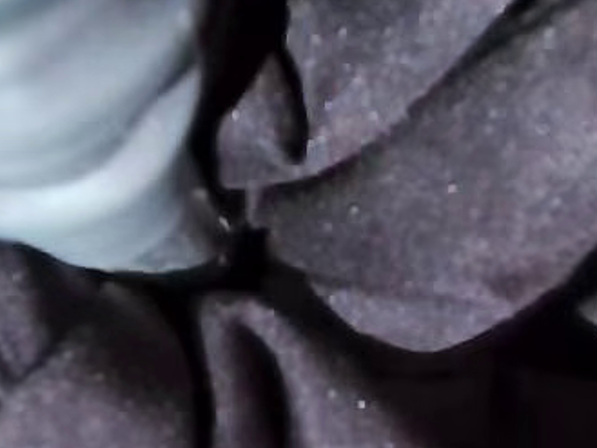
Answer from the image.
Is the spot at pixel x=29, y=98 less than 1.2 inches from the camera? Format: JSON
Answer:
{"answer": false}
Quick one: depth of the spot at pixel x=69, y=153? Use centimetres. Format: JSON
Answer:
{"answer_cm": 7.4}
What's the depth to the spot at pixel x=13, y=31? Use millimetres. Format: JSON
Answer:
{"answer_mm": 66}
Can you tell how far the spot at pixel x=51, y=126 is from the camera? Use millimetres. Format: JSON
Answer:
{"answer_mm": 72}
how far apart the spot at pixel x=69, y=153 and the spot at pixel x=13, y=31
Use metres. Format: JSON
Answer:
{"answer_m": 0.015}
